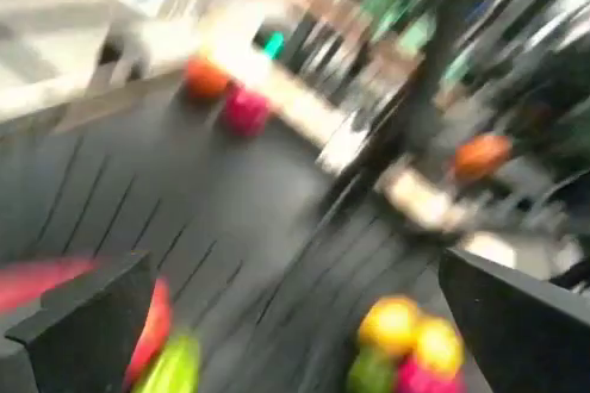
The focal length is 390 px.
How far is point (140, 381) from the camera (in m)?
0.294
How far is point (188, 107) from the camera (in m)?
0.638
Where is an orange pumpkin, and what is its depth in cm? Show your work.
Position in the image: (207, 80)
Endpoints: (186, 70), (225, 90)
Size in pixels = sqrt((225 - 186)**2 + (90 - 70)**2) = 44 px
Physical size ~ 7.2 cm
Distance = focal length * physical size / size in pixels = 390 * 7.2 / 44 = 63.8 cm
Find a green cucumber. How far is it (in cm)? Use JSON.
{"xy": [165, 392], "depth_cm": 28.6}
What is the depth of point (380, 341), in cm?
43.9
